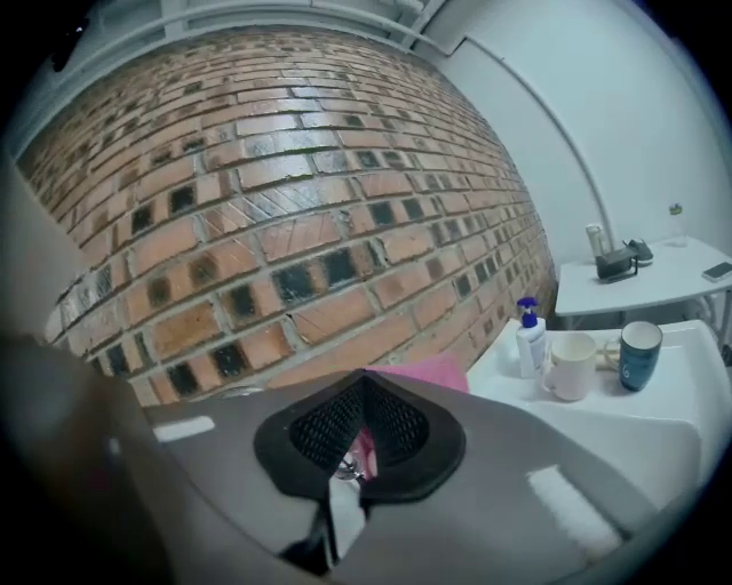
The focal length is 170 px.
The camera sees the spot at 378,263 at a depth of 266 mm.
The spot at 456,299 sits 328 mm from the camera.
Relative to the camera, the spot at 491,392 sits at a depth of 270 mm.
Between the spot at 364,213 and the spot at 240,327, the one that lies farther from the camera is the spot at 364,213.
